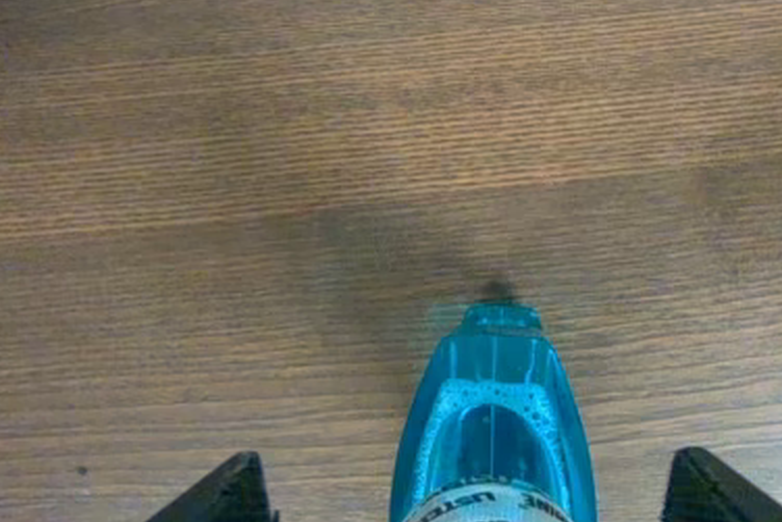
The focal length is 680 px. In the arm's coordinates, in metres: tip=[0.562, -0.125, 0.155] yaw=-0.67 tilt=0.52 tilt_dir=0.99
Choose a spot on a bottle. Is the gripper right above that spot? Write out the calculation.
Bottle: at (491, 475)
Going straight down, the gripper lands at: (469, 485)
Offset right in the picture ≈ 0.003 m
Offset up in the picture ≈ -0.002 m
Picture right, in the arm's axes = (cos(yaw), sin(yaw)) = (cos(-0.67), sin(-0.67)) = (0.784, -0.621)
Picture up, in the arm's axes = (-sin(yaw), cos(yaw)) = (0.621, 0.784)
Move = offset right × picture right + offset up × picture up = 0.003 × (0.784, -0.621) + (-0.002) × (0.621, 0.784) = (0.001, -0.003) m
New position = tip + move = (0.562, -0.125) + (0.001, -0.003) = (0.563, -0.128) m
Distance to move = √(0.001² + (-0.003)²) = 0.003 m
Lined up (within 0.02 m)? 0.003 < 0.02, so yes
